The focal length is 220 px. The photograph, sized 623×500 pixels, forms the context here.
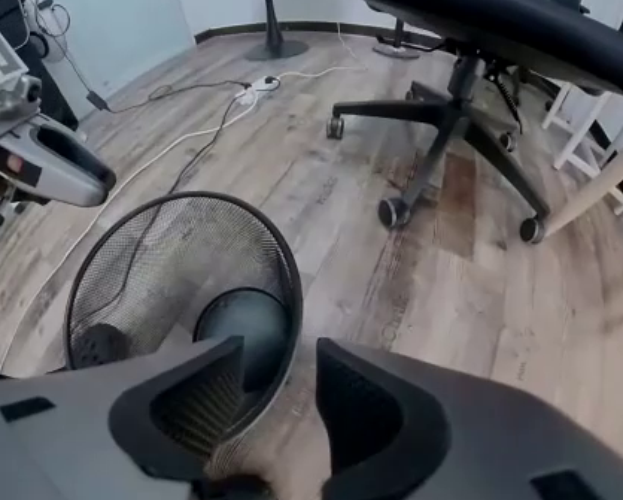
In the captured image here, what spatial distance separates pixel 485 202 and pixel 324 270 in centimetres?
48.7

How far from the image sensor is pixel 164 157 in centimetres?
64.7

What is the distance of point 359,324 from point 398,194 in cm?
33.6

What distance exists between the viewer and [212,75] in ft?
3.252

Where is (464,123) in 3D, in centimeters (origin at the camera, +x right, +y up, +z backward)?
(38.9, 30.3, -46.3)

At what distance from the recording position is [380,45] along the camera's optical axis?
1.109 meters

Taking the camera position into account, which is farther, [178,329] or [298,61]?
[298,61]

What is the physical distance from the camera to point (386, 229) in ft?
1.657

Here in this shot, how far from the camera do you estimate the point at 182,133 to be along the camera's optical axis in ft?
2.327

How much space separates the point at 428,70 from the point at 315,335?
139.8 cm

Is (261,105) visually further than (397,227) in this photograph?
Yes

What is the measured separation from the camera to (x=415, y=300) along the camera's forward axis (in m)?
0.428

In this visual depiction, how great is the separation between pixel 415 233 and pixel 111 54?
226.3 cm

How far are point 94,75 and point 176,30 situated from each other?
3.034 feet

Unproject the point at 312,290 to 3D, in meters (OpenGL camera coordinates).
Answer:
(0.002, -0.079, -0.441)

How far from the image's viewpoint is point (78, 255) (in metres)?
0.464

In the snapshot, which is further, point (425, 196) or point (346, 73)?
point (346, 73)

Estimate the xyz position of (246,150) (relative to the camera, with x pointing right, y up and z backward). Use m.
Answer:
(-0.199, 0.313, -0.642)

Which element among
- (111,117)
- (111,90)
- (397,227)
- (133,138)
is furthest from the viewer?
(111,90)

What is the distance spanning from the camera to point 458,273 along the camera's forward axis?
0.451 meters

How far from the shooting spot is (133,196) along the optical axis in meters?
0.565

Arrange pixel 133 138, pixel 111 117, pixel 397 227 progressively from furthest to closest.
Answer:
1. pixel 111 117
2. pixel 133 138
3. pixel 397 227
